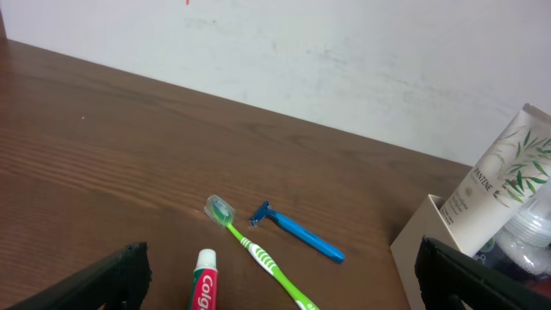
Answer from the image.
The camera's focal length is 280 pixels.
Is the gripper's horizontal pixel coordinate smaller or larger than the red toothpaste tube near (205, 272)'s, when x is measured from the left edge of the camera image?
Larger
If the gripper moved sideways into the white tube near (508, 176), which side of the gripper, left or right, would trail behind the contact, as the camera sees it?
Left
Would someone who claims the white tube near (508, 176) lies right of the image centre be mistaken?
No
